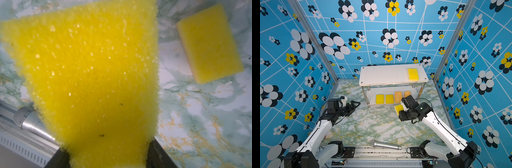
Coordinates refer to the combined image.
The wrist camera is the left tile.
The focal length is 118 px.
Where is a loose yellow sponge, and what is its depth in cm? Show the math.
Pixel: (208, 44)
Opposite edges: (198, 12), (220, 78)
Span in the image = sqrt((220 - 198)**2 + (78 - 12)**2) = 70 px
Actual span ~ 11.5 cm
Distance = focal length * actual span / span in the image = 118 * 11.5 / 70 = 19.4 cm
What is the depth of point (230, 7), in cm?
21.1
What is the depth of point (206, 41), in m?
0.208
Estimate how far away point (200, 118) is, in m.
0.237
